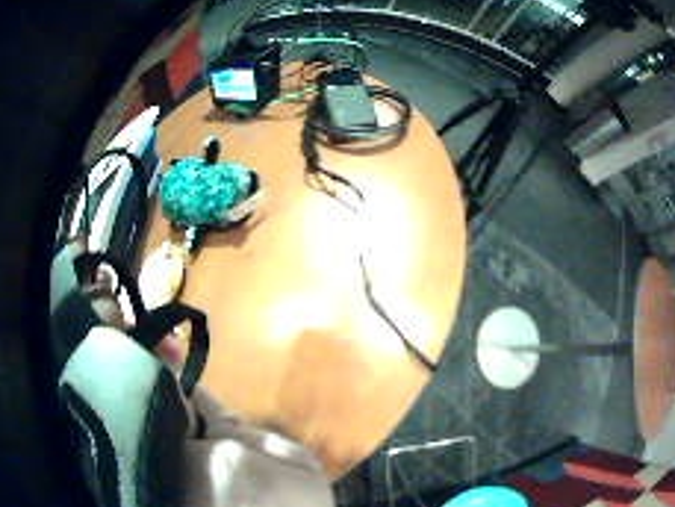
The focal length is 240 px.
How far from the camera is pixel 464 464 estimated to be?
3.261ft

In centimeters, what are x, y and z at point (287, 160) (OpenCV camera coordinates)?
(-7.9, -13.0, 33.5)

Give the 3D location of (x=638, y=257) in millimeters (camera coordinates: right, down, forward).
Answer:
(3497, -181, 1250)

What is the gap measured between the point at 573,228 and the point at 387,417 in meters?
2.48

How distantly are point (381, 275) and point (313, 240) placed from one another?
91mm

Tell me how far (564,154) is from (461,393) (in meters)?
2.88

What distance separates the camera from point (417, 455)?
109.5 cm

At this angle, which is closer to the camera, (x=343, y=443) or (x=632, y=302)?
(x=343, y=443)

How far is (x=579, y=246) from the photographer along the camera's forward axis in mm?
1412

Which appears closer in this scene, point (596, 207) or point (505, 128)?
point (505, 128)

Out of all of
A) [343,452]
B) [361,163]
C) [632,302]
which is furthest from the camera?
[632,302]

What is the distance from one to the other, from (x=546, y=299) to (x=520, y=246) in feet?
1.57

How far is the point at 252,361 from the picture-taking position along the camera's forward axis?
25.1 centimetres

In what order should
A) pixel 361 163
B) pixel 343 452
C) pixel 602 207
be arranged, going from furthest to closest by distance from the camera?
pixel 602 207, pixel 361 163, pixel 343 452

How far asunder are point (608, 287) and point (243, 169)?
111.94 inches

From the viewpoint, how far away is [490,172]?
1.561 feet

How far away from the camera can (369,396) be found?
0.771 feet

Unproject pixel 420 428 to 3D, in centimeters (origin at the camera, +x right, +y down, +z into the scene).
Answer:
(42.8, 108.1, 115.7)

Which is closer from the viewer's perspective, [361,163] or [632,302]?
[361,163]

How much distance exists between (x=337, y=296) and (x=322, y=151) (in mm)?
204

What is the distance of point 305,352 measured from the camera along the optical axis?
0.25 meters

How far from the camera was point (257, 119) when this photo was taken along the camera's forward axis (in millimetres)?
369

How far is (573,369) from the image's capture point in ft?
3.54
